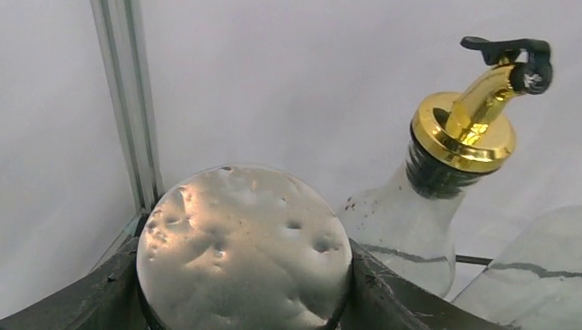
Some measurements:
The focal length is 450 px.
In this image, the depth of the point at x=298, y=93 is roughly 16.0 inches.
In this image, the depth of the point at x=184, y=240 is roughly 4.5 inches.
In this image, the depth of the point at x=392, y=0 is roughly 12.5 inches.
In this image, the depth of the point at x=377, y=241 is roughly 8.0 inches.
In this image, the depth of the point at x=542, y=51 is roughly 5.1 inches.
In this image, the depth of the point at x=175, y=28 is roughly 16.1 inches.
